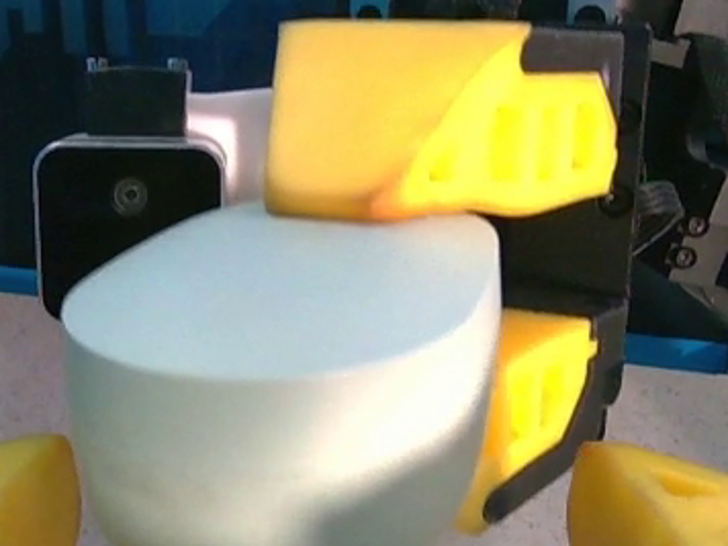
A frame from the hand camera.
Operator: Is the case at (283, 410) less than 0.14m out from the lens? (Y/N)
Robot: Y
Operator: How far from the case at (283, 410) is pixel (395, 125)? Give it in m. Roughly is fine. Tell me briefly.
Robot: Close to 0.04m.
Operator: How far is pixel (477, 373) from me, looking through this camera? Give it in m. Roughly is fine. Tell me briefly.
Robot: Maybe 0.07m.
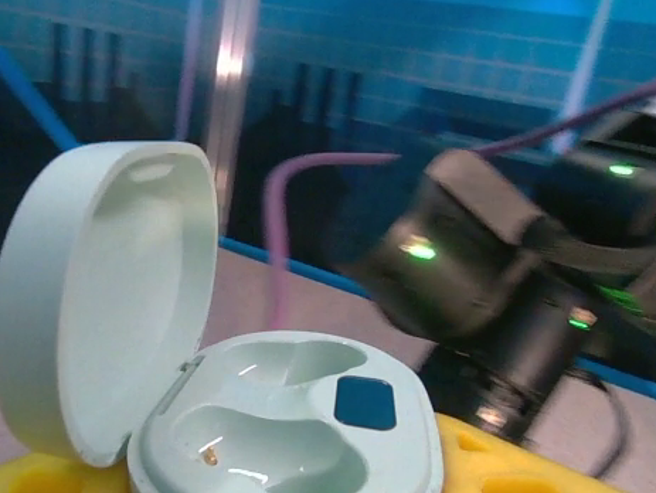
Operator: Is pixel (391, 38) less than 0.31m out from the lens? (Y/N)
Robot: N
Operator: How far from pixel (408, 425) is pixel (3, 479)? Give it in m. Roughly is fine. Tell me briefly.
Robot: Close to 0.05m.
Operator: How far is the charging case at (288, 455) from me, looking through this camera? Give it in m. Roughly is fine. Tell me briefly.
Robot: Maybe 0.07m.
